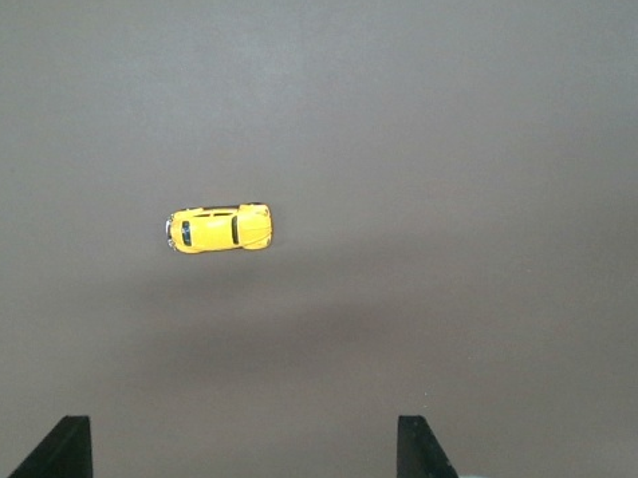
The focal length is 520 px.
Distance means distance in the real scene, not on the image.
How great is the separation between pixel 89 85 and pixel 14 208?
0.503 feet

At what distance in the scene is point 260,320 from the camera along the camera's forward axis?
1.895 ft

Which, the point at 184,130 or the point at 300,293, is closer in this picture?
the point at 184,130

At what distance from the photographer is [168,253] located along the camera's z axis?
552 millimetres

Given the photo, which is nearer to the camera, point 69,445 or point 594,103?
point 69,445

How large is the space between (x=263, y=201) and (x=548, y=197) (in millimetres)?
315

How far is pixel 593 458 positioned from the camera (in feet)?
2.150

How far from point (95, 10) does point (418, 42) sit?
1.089ft

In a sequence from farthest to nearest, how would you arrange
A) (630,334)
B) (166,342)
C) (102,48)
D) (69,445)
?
(630,334) > (166,342) > (102,48) > (69,445)

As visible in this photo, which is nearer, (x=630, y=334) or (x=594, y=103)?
(x=594, y=103)

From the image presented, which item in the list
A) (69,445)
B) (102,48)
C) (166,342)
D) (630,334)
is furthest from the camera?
(630,334)

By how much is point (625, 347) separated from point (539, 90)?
12.52 inches

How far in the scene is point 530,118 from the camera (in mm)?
574

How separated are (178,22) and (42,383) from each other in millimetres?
421

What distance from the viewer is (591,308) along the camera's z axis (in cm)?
62.2

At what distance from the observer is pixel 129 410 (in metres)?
0.577

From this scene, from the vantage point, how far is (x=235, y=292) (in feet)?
1.867

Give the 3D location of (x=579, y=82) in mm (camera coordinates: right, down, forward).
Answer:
(278, -169, 573)

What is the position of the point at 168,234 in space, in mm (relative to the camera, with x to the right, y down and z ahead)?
(-162, -4, 546)

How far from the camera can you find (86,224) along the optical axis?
53.6cm

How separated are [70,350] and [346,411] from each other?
0.320 meters

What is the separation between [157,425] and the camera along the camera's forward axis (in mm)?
584

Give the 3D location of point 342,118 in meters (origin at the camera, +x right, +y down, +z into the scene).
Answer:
(0.024, -0.127, 0.549)
